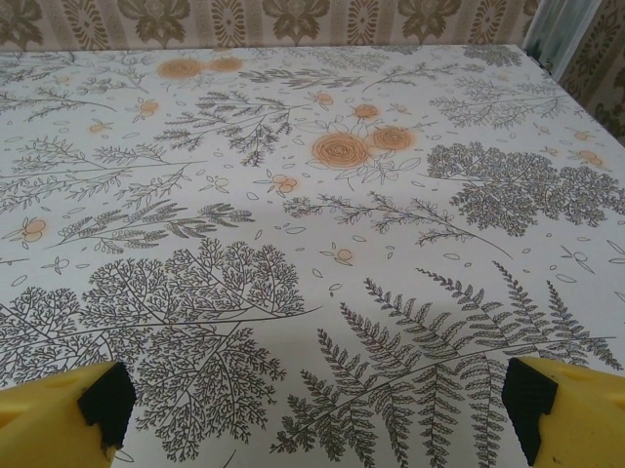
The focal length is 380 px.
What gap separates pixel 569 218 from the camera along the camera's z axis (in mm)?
232

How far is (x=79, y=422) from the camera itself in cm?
7.5

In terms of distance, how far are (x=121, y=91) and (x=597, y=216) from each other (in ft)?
1.185

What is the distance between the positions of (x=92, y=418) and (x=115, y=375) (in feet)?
0.035

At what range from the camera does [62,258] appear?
200mm

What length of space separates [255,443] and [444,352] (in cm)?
9.0

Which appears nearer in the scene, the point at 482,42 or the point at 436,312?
the point at 436,312

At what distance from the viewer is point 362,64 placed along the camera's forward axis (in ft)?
1.175

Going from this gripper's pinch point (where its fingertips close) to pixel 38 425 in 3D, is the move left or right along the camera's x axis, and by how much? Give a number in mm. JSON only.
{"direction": "left", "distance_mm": 48}

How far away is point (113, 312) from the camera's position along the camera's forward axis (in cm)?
18.1

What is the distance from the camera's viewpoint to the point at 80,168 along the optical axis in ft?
0.817

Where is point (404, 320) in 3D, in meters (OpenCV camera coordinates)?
(0.043, 0.042, 0.183)

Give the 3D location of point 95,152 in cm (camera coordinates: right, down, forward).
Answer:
(-15.1, -5.6, 25.9)

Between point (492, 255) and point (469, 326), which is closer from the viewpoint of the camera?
point (469, 326)

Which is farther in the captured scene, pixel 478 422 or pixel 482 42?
pixel 482 42

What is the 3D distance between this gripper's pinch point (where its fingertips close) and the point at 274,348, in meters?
0.082

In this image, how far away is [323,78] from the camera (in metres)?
0.337

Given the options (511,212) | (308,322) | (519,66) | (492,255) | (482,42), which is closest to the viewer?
(308,322)

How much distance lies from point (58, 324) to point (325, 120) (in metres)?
0.217

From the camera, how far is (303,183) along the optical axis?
24.5 cm

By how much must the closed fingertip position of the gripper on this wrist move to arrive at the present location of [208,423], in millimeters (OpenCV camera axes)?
(-44, 40, 57)

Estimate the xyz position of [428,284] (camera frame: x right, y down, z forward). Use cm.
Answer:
(5.8, 2.6, 19.7)

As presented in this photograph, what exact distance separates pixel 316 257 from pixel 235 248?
4.5 cm

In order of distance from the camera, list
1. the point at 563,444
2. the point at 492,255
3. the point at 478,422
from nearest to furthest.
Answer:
the point at 563,444 → the point at 478,422 → the point at 492,255

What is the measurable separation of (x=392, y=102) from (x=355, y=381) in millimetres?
233

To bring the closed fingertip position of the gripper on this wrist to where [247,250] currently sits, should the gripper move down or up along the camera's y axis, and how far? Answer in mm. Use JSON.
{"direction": "up", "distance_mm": 27}

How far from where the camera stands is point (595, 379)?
0.076m
